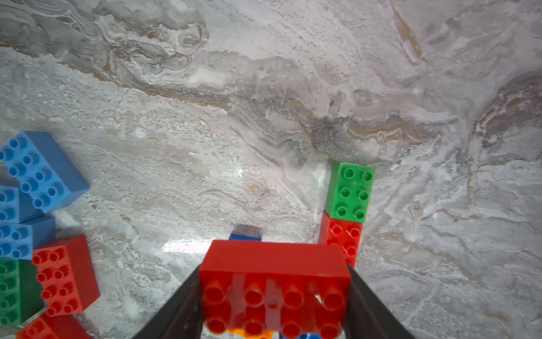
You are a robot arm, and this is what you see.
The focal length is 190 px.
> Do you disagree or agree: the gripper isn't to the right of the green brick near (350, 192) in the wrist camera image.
agree
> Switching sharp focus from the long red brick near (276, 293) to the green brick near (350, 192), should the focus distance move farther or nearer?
farther
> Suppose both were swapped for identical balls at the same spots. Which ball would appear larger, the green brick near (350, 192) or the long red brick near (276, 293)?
the long red brick
